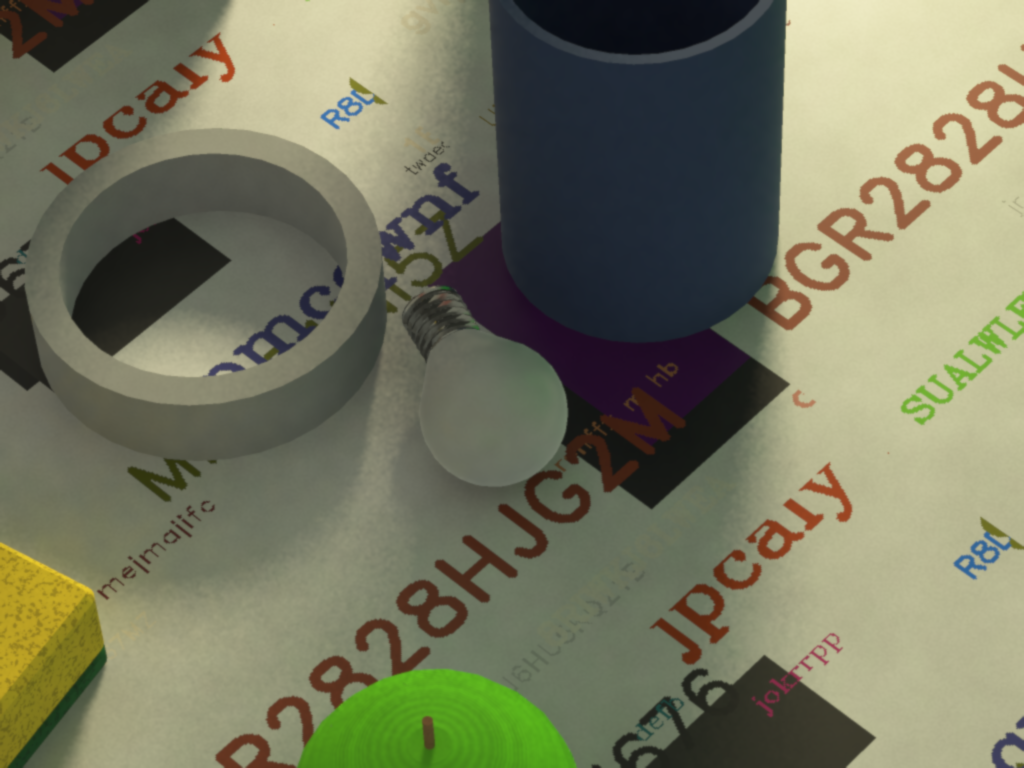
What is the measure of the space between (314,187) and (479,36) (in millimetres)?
90

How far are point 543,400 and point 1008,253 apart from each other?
0.147 metres

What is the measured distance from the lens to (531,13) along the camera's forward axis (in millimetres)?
998

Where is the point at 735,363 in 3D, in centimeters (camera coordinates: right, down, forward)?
(5.9, -0.5, 100.9)

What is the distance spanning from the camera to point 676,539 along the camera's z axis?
97.5 cm

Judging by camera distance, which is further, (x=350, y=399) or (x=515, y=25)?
(x=350, y=399)

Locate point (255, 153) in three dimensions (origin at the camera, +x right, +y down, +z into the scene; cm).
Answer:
(-6.9, -6.2, 102.7)

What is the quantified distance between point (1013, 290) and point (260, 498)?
20.9 cm

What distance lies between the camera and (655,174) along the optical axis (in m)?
0.960

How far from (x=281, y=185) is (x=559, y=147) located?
0.102m

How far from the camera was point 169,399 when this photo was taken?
0.977m

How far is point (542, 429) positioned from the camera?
0.964 m

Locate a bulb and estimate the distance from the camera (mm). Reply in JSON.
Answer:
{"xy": [482, 395], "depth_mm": 960}

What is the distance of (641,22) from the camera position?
102.1 cm

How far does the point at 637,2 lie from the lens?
1.015 meters

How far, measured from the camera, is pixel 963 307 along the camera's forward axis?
101.8 centimetres

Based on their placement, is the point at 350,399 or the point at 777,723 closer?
the point at 777,723
